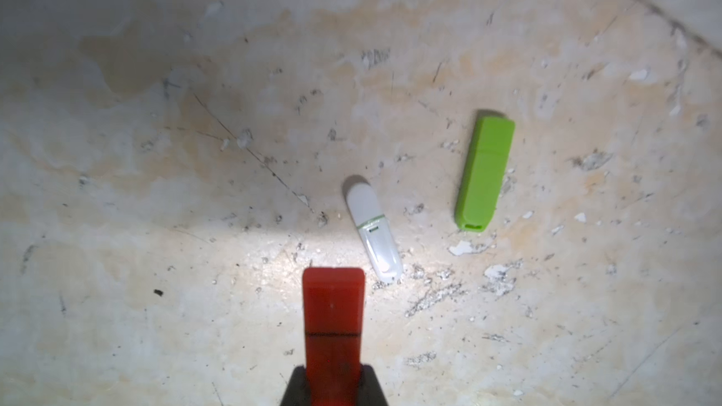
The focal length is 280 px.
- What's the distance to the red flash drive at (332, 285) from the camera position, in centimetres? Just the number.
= 7.0
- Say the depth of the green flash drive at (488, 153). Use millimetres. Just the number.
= 149
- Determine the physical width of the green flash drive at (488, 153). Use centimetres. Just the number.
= 2.1
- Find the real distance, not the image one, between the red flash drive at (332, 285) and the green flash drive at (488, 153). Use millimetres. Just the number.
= 123
